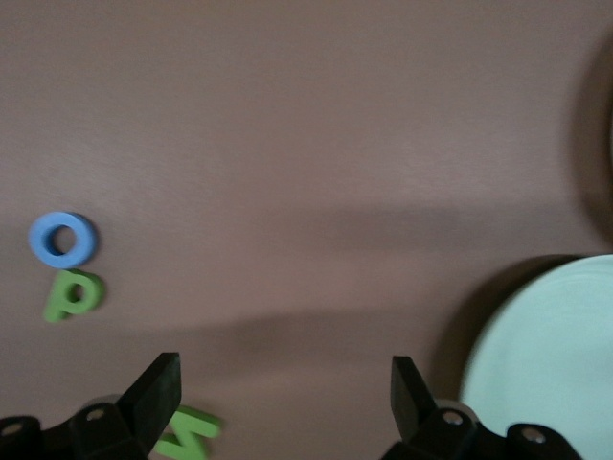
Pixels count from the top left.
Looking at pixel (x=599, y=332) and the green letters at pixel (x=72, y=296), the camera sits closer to the green letters at pixel (x=72, y=296).
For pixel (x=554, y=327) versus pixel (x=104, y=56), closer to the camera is pixel (x=104, y=56).
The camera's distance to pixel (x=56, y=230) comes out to 218 millimetres.
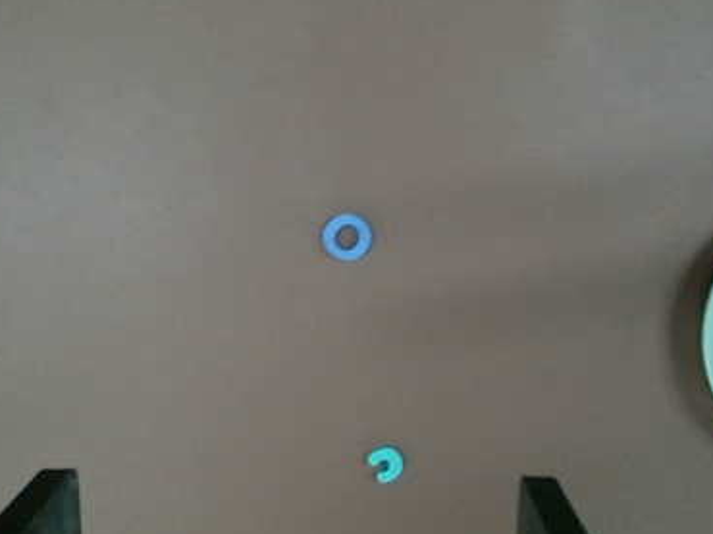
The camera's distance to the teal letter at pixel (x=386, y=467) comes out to 549 millimetres.
